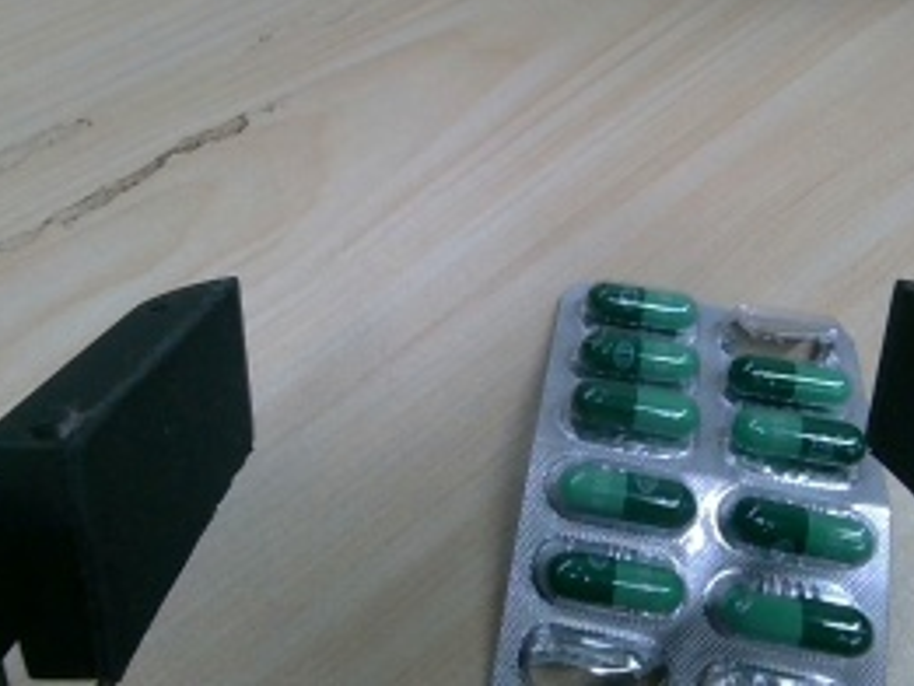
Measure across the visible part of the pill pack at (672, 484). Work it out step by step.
Actual span: about 6.1 cm
Endpoints: (527, 484), (884, 484)
Span in pixels = 884 - 527 = 357 px
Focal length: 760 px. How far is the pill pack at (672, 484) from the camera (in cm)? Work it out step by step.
Depth = focal length * actual span / span in pixels = 760 * 6.1 / 357 = 13.0 cm
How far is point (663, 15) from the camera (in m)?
0.203
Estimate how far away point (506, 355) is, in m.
0.152
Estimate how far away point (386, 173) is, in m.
0.174
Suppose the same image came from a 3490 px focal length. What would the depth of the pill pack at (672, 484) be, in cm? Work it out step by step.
Depth = focal length * actual span / span in pixels = 3490 * 6.1 / 357 = 59.6 cm
